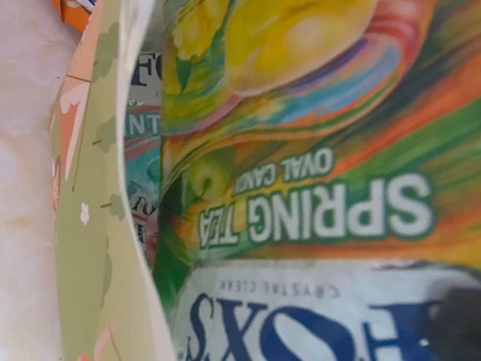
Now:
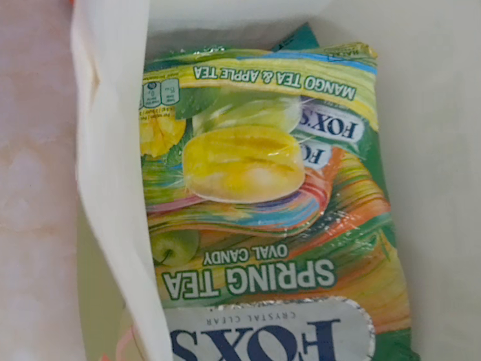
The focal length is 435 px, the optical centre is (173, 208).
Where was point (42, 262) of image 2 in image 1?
[14, 255]
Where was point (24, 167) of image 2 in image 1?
out of view
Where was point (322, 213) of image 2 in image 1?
moved
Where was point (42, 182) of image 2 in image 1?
[16, 174]
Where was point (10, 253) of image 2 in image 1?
out of view
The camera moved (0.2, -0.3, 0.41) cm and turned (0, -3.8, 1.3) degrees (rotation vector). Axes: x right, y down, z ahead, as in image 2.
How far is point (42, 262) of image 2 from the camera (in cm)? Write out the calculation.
In image 1: (14, 255)
Lens distortion: small
With the camera's turn undone = (14, 255) rotated by (0, 3.8, -1.3) degrees = (47, 257)
Parallax in x = 47 - 42 = 5 px, too small to triangulate
Depth by eye: about 30.3 cm
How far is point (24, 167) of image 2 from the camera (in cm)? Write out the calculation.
In image 1: out of view, so can't triangulate
Depth by eye: about 30.8 cm
